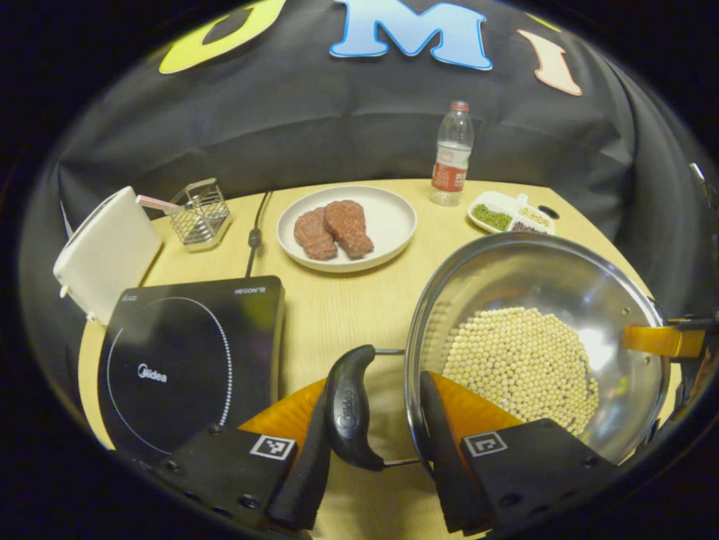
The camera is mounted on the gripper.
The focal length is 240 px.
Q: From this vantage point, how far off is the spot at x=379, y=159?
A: approx. 48.4 cm
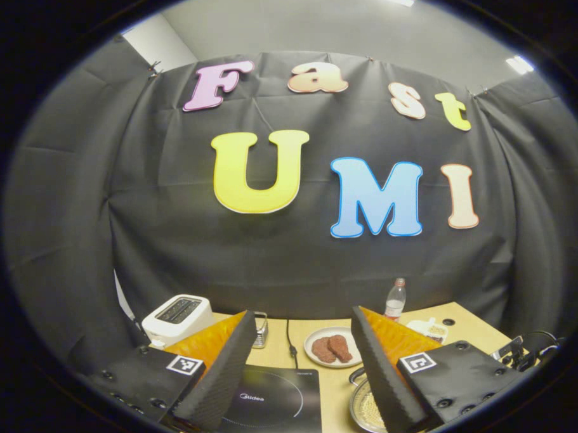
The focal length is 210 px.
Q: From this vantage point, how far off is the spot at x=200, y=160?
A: approx. 70.4 cm
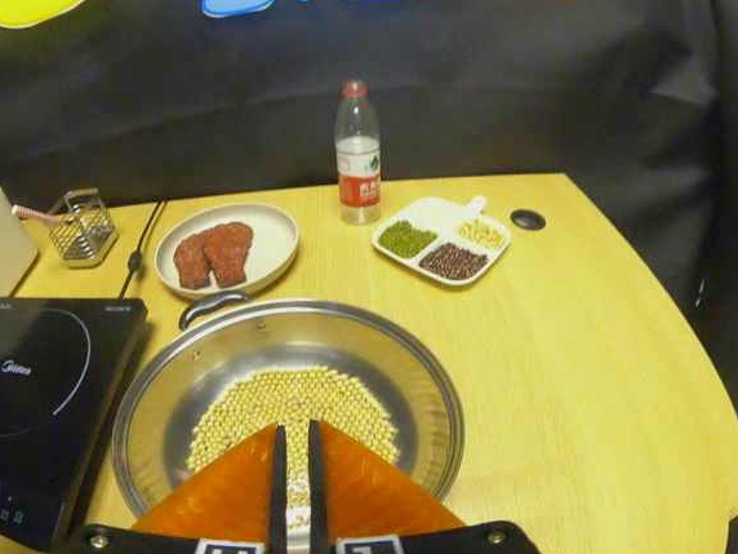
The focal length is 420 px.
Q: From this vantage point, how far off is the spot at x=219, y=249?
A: approx. 52.3 cm
